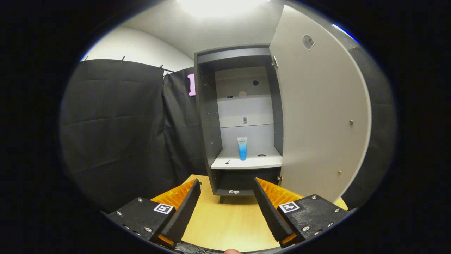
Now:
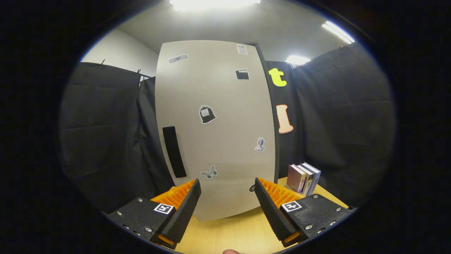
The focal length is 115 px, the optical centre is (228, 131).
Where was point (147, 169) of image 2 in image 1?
[169, 158]
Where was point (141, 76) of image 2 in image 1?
[164, 71]
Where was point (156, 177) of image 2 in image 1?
[177, 165]
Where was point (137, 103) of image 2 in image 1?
[162, 96]
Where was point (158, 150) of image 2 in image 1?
[182, 139]
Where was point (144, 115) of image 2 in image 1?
[169, 107]
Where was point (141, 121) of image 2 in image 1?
[166, 112]
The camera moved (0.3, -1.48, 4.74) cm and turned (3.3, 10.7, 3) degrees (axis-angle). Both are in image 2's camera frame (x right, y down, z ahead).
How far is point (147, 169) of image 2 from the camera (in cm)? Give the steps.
Match in image 1: (169, 158)
Lens distortion: too large to triangulate
Depth ≈ 80.1 cm
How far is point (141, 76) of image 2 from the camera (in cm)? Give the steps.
Match in image 1: (164, 71)
Lens distortion: too large to triangulate
Depth ≈ 95.0 cm
